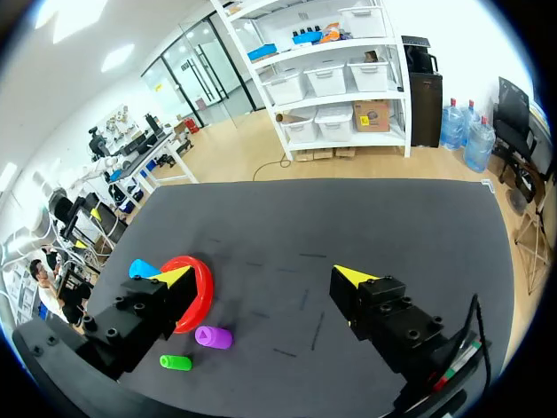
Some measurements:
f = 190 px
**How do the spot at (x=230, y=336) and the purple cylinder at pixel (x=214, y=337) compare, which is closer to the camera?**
I'd say the purple cylinder at pixel (x=214, y=337).

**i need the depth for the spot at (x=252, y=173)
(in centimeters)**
The spot at (x=252, y=173) sits about 182.3cm away.

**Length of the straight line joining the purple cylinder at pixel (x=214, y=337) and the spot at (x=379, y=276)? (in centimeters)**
25.0cm or so.

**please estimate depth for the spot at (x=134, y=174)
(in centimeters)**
Close to 122.7cm.

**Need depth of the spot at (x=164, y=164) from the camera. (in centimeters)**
It's about 326.1cm away.

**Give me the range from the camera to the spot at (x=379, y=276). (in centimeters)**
Estimated at 23.3cm.

